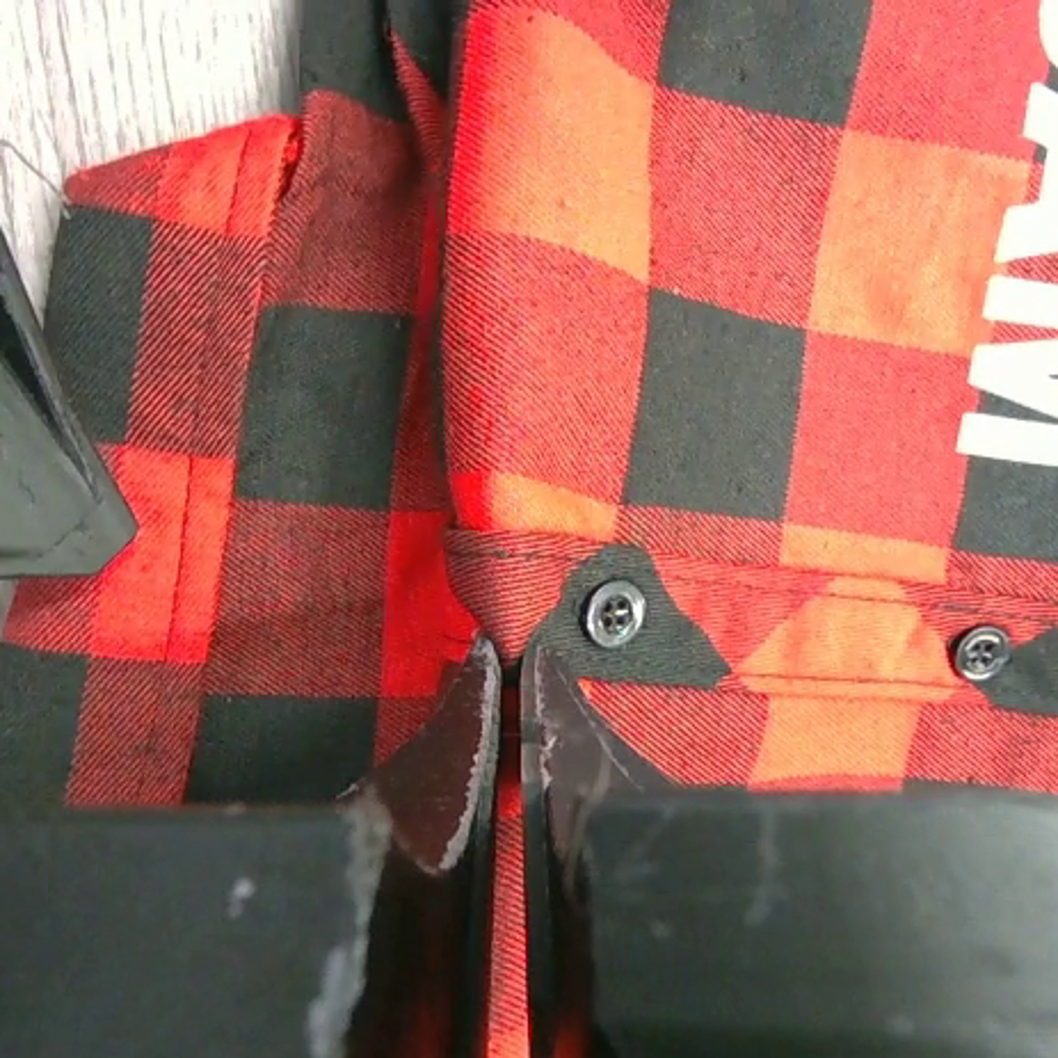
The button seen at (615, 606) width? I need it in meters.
around 0.012 m
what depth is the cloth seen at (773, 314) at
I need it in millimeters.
around 168 mm
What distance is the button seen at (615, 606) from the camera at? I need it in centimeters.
around 15.6 cm
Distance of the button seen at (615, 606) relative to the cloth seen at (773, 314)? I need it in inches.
around 2.5 in
